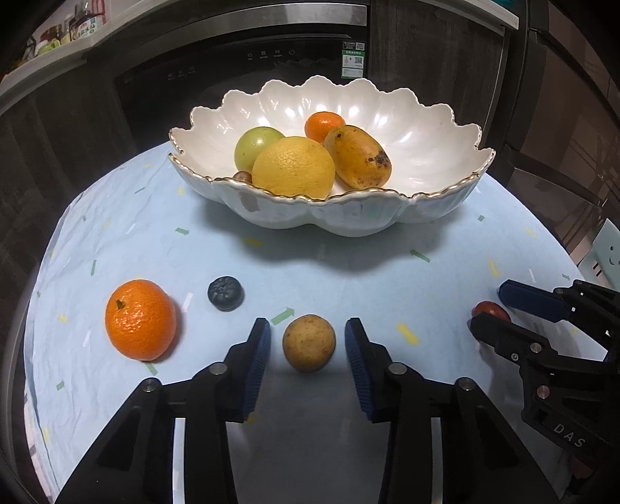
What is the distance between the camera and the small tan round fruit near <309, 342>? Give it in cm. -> 10.3 centimeters
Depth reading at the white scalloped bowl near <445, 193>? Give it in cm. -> 10.2 centimeters
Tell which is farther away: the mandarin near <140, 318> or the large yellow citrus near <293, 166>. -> the large yellow citrus
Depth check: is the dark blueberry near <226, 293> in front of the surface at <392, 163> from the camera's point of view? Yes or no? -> yes
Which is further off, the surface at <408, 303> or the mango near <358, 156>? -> the mango near <358, 156>
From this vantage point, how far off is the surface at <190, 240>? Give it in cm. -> 17.0 centimeters
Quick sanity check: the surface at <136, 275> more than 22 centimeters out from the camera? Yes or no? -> no
